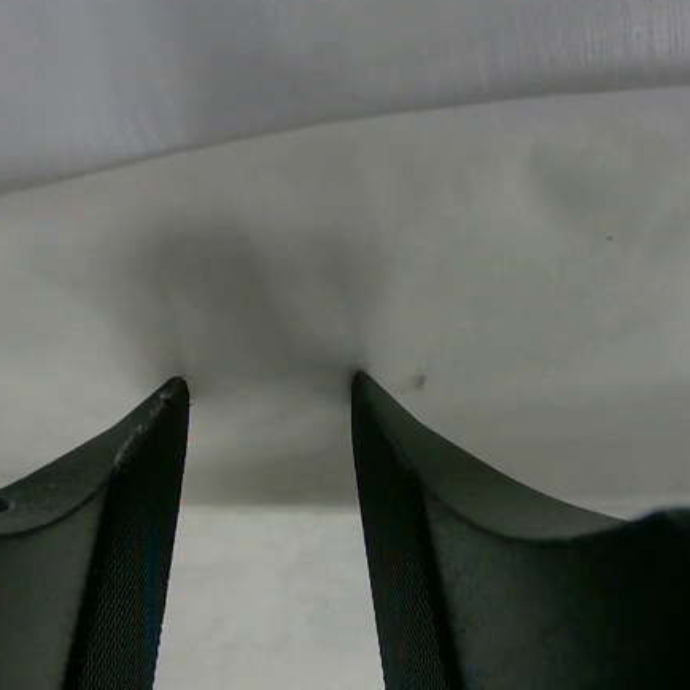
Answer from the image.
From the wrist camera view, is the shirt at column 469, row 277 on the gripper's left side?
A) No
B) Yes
A) No

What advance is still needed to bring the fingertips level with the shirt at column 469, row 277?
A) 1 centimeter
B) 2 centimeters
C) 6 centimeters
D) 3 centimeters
A) 1 centimeter

